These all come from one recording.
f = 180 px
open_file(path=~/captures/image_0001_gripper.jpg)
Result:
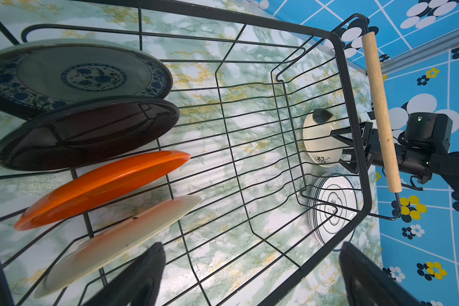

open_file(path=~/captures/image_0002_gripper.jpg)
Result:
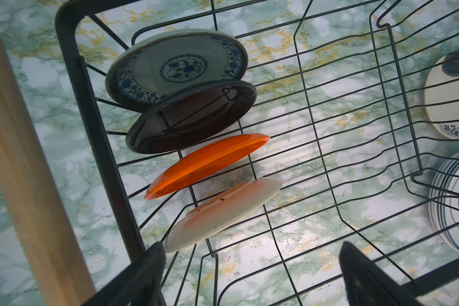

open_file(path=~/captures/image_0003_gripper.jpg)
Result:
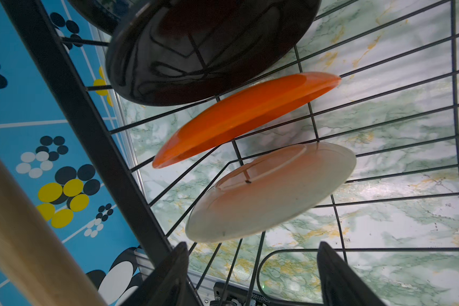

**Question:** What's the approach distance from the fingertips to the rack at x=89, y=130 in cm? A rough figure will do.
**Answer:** 4 centimetres.

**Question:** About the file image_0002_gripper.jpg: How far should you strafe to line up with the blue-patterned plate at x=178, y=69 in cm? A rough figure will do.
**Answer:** Left by 8 centimetres.

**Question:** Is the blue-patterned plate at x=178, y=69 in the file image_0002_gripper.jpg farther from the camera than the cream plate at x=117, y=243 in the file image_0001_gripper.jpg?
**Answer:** Yes.

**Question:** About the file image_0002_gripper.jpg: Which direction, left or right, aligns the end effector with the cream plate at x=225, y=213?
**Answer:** Left.

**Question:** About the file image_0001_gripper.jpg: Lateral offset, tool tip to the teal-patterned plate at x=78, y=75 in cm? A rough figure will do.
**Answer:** Left by 17 centimetres.

